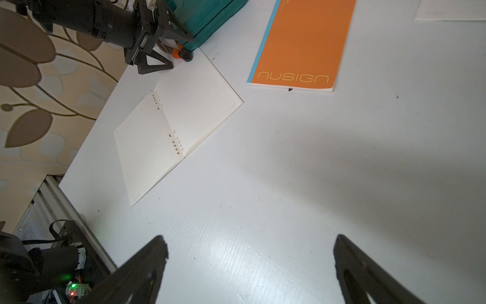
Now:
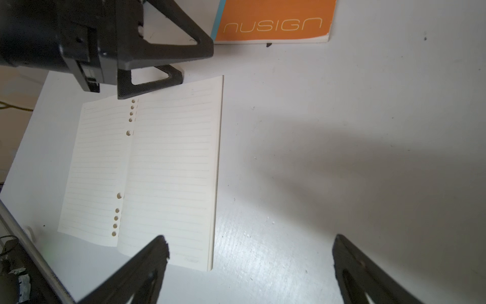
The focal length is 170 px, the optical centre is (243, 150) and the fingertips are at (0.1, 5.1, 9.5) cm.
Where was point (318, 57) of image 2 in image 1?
[325, 102]
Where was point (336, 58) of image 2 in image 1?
[337, 104]
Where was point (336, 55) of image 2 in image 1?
[337, 102]
